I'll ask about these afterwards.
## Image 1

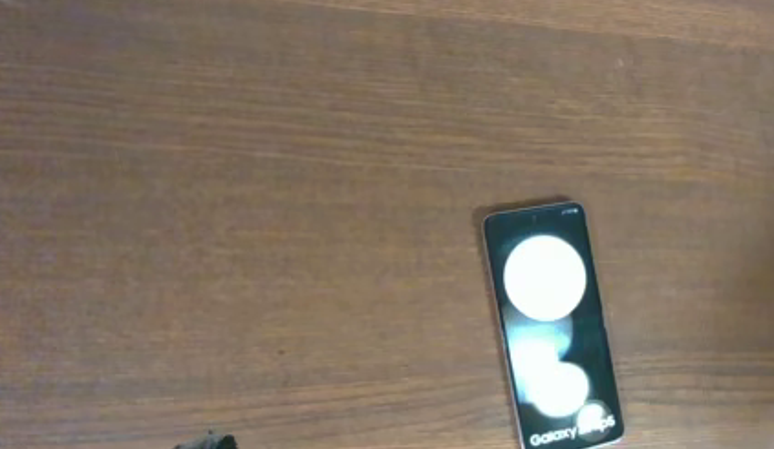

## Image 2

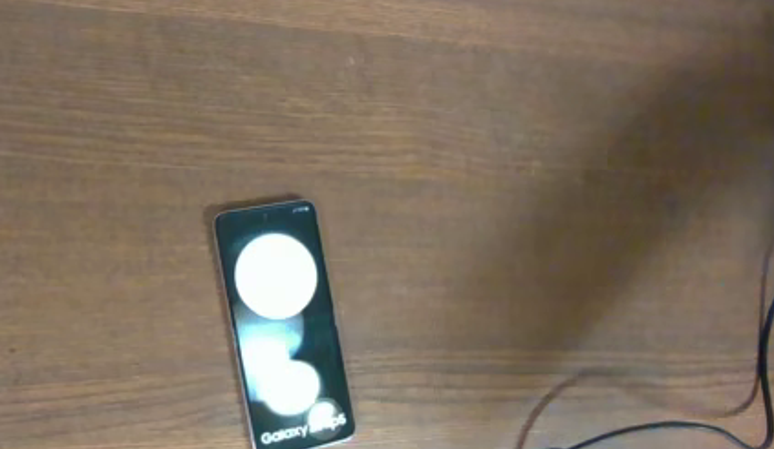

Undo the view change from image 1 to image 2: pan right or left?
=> left
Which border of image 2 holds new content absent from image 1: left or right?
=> right
